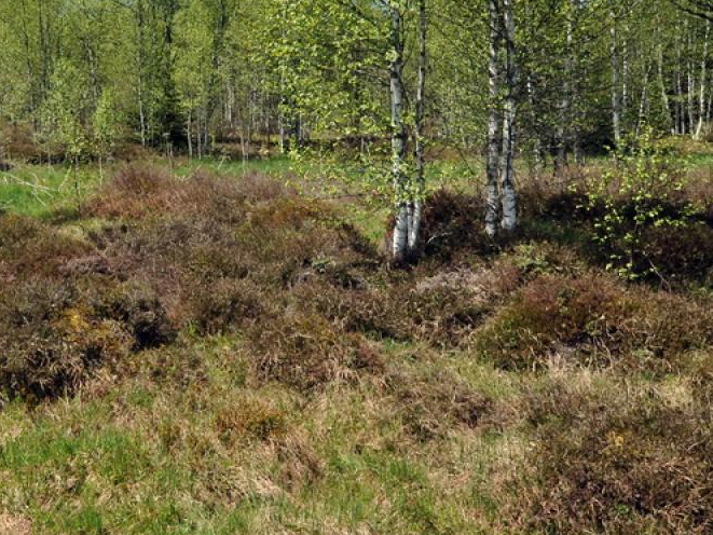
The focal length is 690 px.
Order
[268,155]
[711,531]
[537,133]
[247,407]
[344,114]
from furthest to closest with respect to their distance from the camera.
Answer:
1. [268,155]
2. [537,133]
3. [344,114]
4. [247,407]
5. [711,531]

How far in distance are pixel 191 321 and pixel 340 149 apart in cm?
332

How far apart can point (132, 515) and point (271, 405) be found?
68.8 inches

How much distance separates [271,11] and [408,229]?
3742 mm

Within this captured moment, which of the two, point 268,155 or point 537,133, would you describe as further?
point 268,155

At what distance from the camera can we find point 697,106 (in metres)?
44.0

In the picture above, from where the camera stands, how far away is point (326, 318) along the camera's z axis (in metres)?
8.40

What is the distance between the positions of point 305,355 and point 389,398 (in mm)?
1040

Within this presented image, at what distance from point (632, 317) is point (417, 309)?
7.41 ft

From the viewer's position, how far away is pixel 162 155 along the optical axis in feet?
78.5

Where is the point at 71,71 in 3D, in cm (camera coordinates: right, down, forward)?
(-884, -601, 1967)

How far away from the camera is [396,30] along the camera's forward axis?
9400 millimetres

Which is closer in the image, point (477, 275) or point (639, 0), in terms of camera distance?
point (477, 275)

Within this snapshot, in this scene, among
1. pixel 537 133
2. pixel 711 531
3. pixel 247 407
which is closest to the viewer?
pixel 711 531

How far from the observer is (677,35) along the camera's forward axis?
1685 cm

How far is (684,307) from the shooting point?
8.93m

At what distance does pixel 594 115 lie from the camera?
16.0m

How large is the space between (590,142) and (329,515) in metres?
21.1

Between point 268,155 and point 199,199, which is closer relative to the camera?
point 199,199

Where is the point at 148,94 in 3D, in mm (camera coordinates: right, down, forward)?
(-8097, -6677, 25279)

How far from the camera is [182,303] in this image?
848 cm

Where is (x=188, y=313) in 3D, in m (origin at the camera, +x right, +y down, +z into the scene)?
(-2.05, 0.53, 8.28)

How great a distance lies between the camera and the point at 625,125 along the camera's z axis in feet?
98.4
